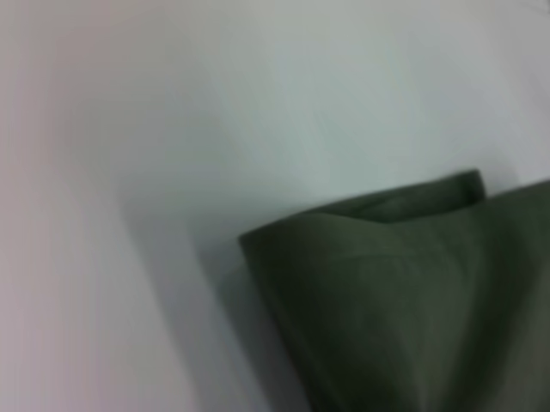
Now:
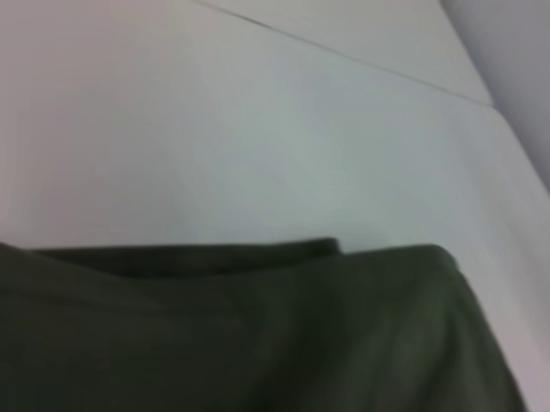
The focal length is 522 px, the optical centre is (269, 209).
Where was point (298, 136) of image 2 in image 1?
[350, 34]
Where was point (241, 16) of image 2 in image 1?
out of view
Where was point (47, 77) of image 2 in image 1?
out of view
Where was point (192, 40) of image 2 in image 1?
out of view
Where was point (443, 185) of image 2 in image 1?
[499, 95]
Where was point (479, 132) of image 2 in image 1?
[538, 42]
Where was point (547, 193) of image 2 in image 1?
out of view
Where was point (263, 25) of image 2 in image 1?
out of view
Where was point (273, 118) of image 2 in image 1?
[324, 12]
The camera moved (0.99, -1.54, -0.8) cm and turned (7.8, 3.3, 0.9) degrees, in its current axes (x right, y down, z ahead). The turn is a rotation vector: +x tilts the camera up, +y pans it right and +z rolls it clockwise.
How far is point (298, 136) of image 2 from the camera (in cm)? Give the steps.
Match in image 1: (350, 34)
Lens distortion: small
Corrected for the turn = (350, 34) rotated by (-7.8, -3.3, -0.9) degrees = (315, 110)
Shift in y = 110 − 136 = -26 px
Pixels from centre = 110 − 209 = -99 px
Depth = (focal length × move down − pixels from centre × move ahead) / shift = (522 × (-1.54) − (-99) × (-0.8)) / (-26) = (-803.88 − 79.2) / (-26) = -883.08 / (-26) = 34.0 cm
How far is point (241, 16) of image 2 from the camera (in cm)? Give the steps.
Match in image 1: out of view, so can't triangulate
Depth by eye ≈ 36.9 cm
